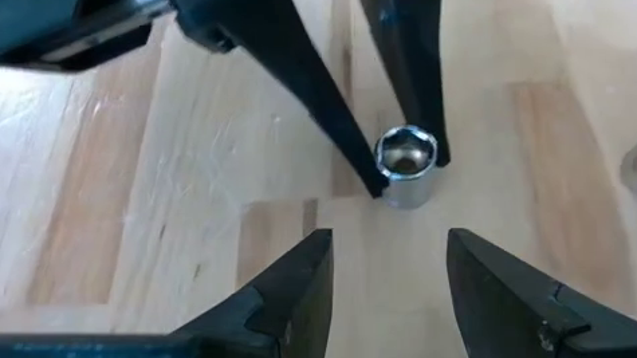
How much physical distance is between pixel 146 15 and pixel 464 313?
0.371 ft

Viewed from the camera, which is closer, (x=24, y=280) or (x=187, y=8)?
(x=187, y=8)

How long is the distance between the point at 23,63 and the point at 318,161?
9.4cm

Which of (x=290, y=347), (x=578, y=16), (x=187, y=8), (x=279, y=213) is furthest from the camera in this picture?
(x=578, y=16)

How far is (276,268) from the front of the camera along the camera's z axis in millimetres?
82

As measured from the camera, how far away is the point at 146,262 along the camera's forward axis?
159mm

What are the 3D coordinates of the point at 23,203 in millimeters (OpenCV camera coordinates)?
(-114, 9, 178)

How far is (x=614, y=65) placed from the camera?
16.8 cm

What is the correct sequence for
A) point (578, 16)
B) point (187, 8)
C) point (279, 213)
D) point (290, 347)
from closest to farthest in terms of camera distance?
1. point (290, 347)
2. point (187, 8)
3. point (279, 213)
4. point (578, 16)

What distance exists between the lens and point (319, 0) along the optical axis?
20.6 centimetres

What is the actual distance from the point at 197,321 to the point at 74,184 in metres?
0.14

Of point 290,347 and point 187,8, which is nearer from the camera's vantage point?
point 290,347

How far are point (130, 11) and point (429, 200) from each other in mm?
109

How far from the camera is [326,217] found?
0.16 meters

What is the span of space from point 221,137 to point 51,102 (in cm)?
8.3

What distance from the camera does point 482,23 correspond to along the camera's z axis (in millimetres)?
187

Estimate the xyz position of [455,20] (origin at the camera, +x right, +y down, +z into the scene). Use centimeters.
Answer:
(6.2, -7.1, 19.0)

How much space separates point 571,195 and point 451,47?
0.08 meters

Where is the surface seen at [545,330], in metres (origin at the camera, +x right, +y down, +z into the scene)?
(0.033, 0.022, 0.060)

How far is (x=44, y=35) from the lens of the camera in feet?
0.35

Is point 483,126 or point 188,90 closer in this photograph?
point 483,126

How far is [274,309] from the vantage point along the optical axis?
0.07 meters

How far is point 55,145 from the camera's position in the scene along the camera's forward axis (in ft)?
0.62
